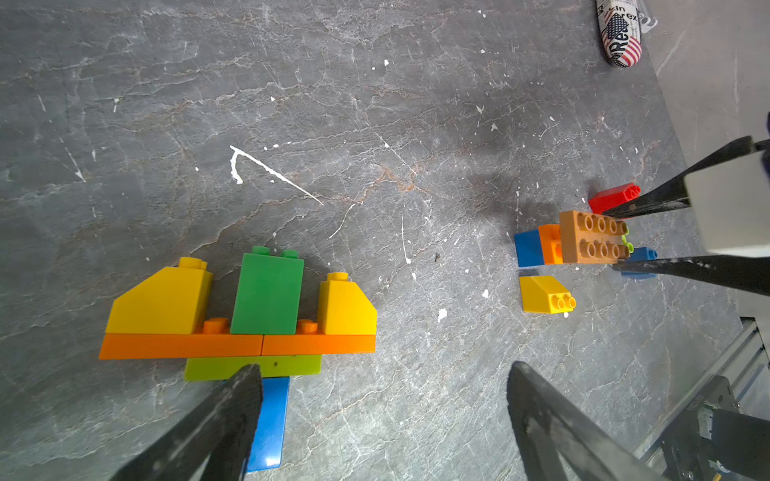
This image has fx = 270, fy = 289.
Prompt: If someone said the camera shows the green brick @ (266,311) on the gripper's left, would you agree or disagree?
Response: agree

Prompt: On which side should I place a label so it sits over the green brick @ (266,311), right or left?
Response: left

